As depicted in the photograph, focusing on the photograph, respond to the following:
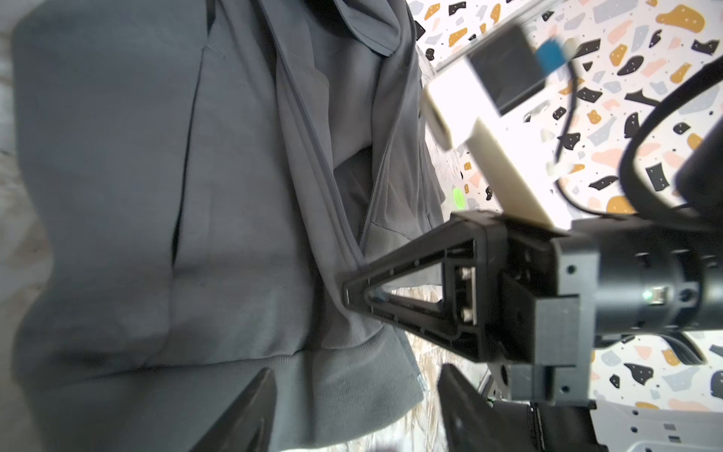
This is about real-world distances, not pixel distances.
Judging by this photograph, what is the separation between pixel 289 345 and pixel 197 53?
15.7 cm

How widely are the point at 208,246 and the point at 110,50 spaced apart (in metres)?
0.084

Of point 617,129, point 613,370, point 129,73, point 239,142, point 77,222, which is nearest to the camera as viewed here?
point 77,222

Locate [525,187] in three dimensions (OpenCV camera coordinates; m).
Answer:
(0.074, -0.021, 0.111)

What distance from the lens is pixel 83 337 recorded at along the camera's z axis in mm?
88

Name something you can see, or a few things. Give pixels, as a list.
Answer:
- ribbed hem (343, 376)

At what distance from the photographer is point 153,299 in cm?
10.3

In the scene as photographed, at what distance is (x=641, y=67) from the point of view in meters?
0.548

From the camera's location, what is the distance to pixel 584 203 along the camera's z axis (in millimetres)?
601

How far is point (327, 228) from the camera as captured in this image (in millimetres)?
154

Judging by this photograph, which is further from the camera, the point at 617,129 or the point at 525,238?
the point at 617,129

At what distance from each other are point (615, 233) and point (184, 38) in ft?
0.747

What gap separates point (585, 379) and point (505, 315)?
1.26 inches

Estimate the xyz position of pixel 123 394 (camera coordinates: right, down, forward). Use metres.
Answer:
(-0.087, 0.055, 0.094)

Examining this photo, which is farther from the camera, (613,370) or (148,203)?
(613,370)

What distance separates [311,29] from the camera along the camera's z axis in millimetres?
233

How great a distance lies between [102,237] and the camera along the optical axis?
93 millimetres

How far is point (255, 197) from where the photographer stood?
146 millimetres
